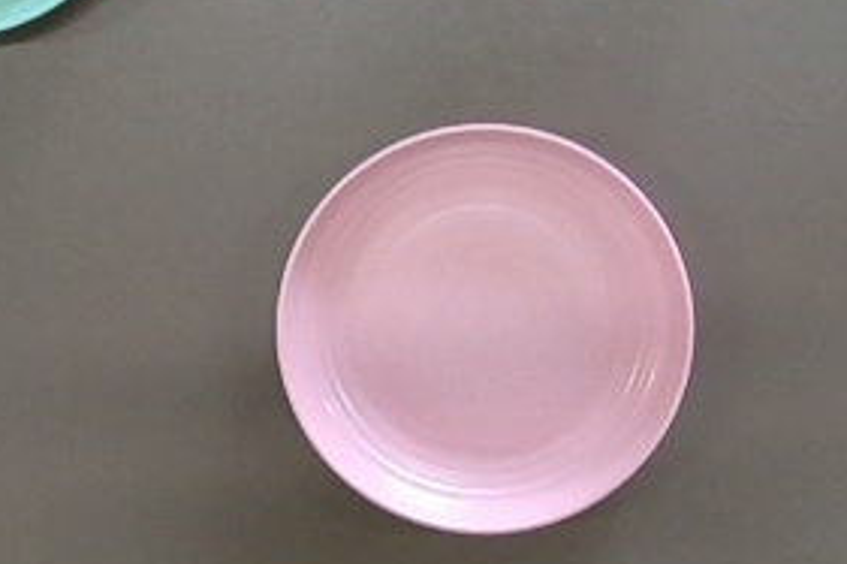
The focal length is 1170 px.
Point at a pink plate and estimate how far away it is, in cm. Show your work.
Pixel: (486, 288)
Opposite edges: (278, 328), (691, 328)
Apparent size = 691 - 278 = 413 px
Physical size ≈ 19.5 cm
Depth = focal length · physical size / apparent size = 1170 · 19.5 / 413 = 55.2 cm
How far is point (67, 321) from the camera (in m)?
0.58
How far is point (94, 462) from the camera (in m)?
0.59
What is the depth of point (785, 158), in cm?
56.6
